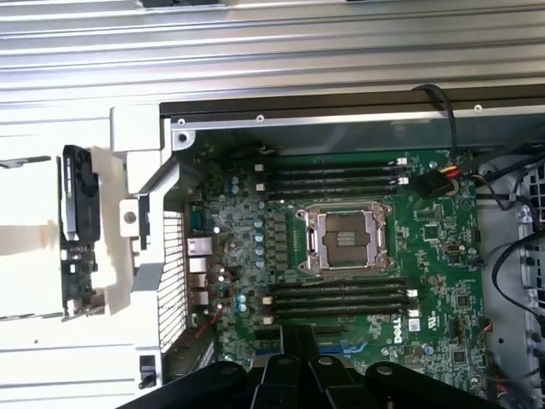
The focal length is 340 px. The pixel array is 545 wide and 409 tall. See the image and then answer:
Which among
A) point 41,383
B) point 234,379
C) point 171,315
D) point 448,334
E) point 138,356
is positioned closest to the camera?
point 234,379

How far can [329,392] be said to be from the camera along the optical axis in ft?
0.284

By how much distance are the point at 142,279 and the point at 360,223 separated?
229mm

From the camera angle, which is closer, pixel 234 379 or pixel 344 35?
pixel 234 379

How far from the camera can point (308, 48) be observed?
15.21 inches

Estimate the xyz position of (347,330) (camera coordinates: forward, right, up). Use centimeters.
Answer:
(35.5, 8.1, -12.9)

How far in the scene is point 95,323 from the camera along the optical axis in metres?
0.376

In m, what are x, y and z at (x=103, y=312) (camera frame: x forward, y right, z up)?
(0.337, -0.171, -0.105)

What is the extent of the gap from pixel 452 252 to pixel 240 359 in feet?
0.830

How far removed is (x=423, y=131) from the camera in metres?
0.276

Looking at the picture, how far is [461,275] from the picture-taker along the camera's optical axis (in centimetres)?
35.5

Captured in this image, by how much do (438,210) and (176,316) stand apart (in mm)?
286

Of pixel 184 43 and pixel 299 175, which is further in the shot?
pixel 184 43

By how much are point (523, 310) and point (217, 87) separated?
42.1 cm

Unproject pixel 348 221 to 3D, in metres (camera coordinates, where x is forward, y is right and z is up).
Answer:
(0.357, 0.082, -0.013)

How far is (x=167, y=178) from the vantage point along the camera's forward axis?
8.93 inches

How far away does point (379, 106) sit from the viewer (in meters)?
0.211

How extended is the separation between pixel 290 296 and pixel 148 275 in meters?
0.178

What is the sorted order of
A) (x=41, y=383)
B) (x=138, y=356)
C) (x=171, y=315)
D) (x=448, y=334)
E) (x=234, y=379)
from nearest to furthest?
(x=234, y=379)
(x=138, y=356)
(x=171, y=315)
(x=448, y=334)
(x=41, y=383)

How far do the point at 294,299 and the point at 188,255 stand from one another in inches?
4.71

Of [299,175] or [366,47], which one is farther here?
[366,47]

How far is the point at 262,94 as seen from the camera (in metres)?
0.382

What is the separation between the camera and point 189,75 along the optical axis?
1.273ft
